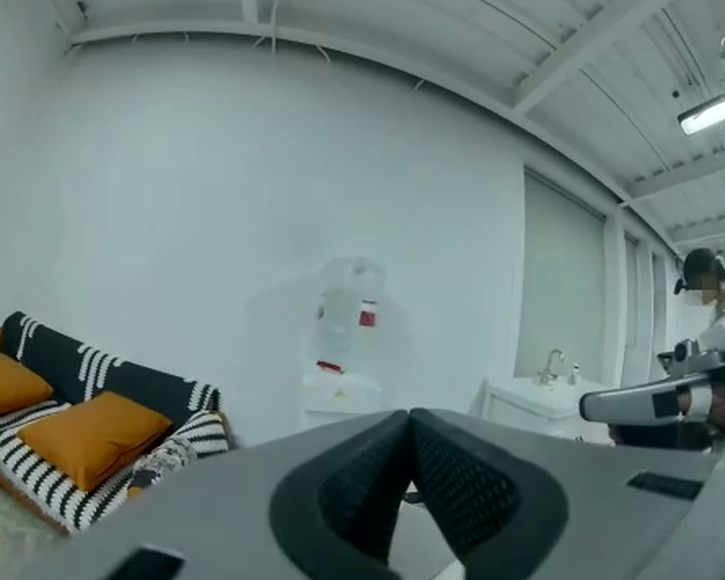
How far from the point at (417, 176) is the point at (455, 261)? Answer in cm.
roughly 55.6 cm
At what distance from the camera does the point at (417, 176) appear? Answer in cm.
roughly 135.2 cm
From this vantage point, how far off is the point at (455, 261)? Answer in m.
roughly 1.347 m
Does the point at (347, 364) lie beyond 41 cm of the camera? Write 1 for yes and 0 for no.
1
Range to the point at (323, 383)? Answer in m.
roughly 0.854 m
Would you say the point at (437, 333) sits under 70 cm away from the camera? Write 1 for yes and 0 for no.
0
